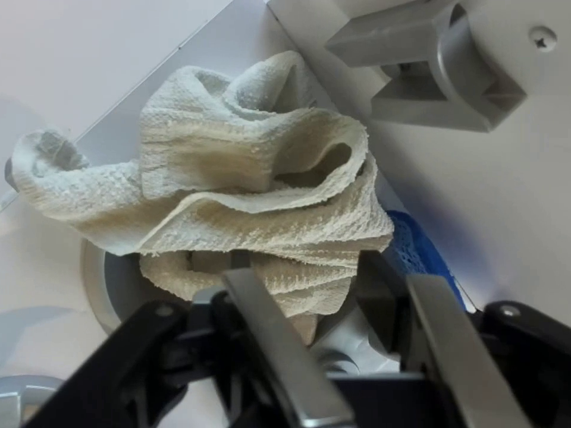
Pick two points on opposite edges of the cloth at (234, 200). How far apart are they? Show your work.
Real size: about 14.1 cm
Edges: (112, 253), (366, 143)
Apparent size = sqrt((366 - 112)^2 + (253 - 143)^2) = 277 px
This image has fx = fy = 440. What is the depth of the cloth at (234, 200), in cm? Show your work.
Distance = focal length * real size / apparent size = 440 * 14.1 / 277 = 22.4 cm
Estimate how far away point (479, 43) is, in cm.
14.3
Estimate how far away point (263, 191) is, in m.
0.23
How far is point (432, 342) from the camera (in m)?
0.10
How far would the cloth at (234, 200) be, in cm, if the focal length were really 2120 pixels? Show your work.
Distance = focal length * real size / apparent size = 2120 * 14.1 / 277 = 107.9 cm
